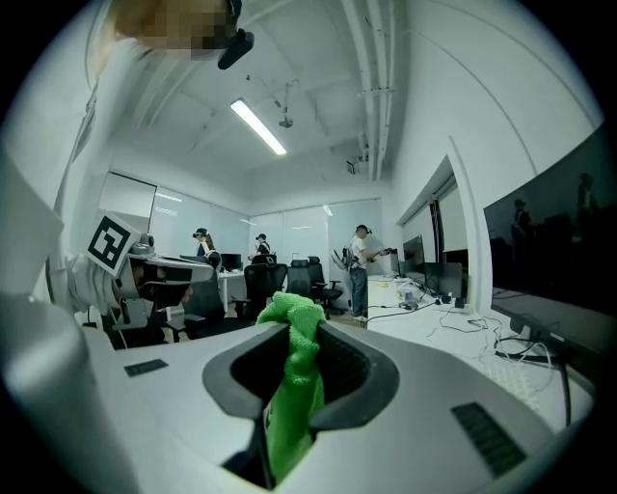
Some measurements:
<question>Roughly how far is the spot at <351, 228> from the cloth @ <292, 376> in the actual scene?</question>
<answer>3.22m</answer>
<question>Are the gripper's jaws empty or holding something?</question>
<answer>Holding something green</answer>
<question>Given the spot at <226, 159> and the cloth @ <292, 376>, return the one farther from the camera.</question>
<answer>The spot at <226, 159></answer>
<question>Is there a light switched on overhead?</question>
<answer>Yes, a long ceiling light is glowing.</answer>
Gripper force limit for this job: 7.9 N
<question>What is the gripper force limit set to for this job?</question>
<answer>The gripper force limit is set to 7.9 N.</answer>
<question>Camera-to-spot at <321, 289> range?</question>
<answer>2.77m</answer>
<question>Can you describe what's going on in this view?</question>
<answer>A gripper holds a green cloth in the foreground of a white-walled office or lab. Several people are in the background near desks, chairs and monitors. A white desk on the right has tangled cables and a large dark screen.</answer>
